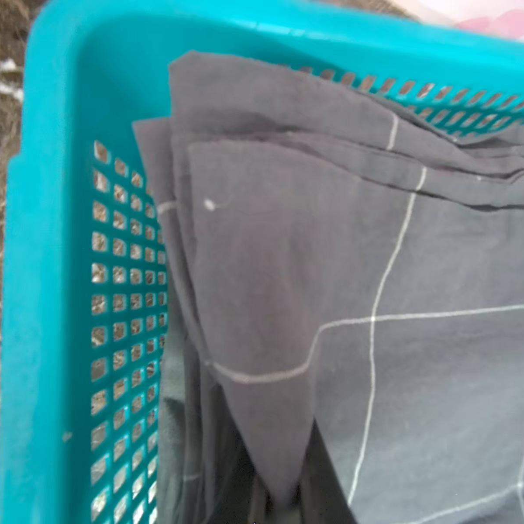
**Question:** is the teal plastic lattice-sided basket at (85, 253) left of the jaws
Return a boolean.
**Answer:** True

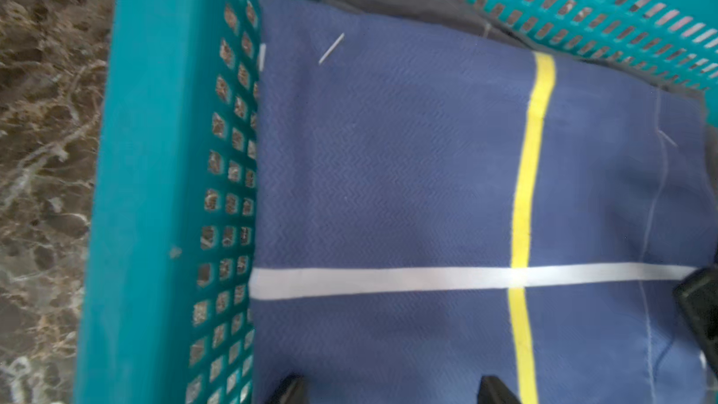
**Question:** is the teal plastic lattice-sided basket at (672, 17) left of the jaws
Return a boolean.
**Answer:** False

